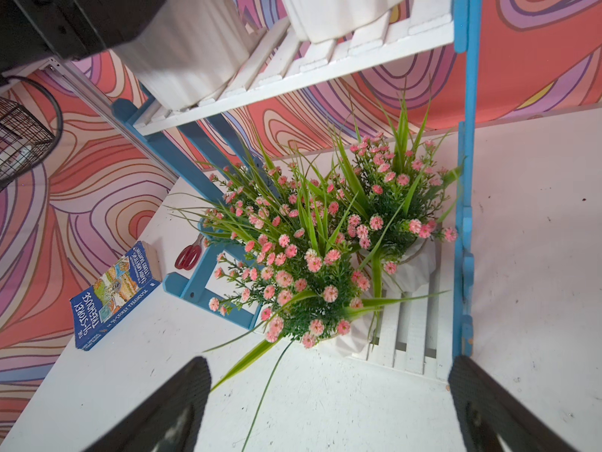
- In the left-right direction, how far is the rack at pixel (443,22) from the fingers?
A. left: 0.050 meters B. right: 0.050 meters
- B. right: 0.050 meters
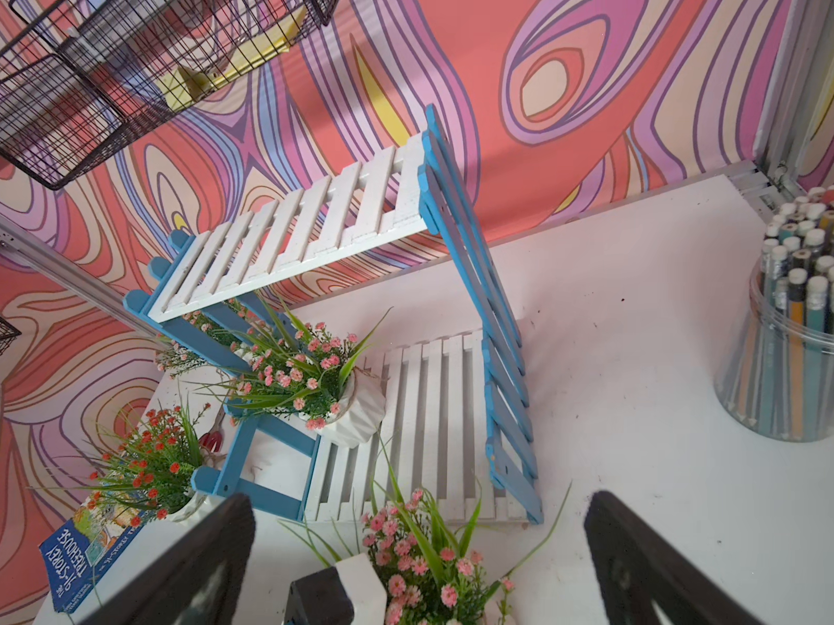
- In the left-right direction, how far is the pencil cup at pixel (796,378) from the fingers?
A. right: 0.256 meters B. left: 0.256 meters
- A. right: 0.256 meters
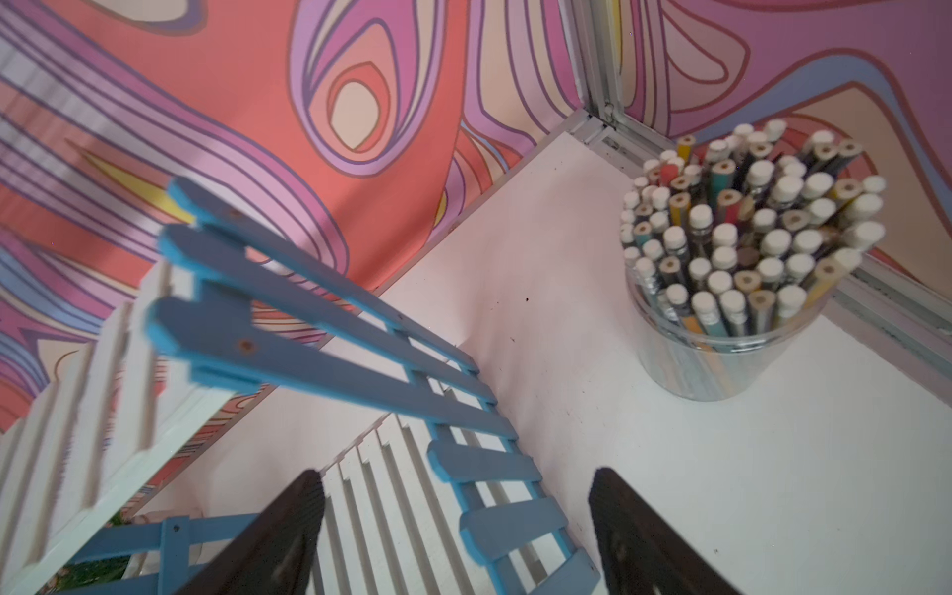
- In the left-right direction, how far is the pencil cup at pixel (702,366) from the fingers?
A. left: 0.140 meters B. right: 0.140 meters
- B. right: 0.140 meters
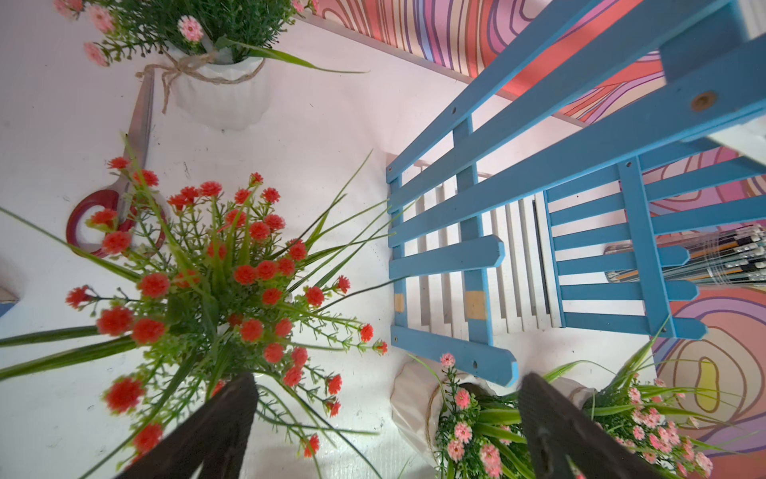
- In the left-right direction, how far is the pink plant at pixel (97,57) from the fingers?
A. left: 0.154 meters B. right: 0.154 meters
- A. left: 0.154 meters
